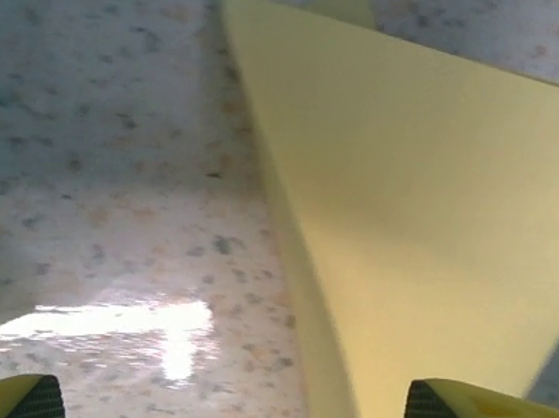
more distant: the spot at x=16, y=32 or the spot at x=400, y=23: The spot at x=400, y=23
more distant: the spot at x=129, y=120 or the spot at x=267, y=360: The spot at x=267, y=360
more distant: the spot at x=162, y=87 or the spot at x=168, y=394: The spot at x=168, y=394
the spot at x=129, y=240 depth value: 11.1 centimetres
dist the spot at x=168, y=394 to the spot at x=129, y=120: 6.4 centimetres
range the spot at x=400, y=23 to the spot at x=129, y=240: 7.5 centimetres
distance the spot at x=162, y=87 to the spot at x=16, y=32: 2.7 centimetres
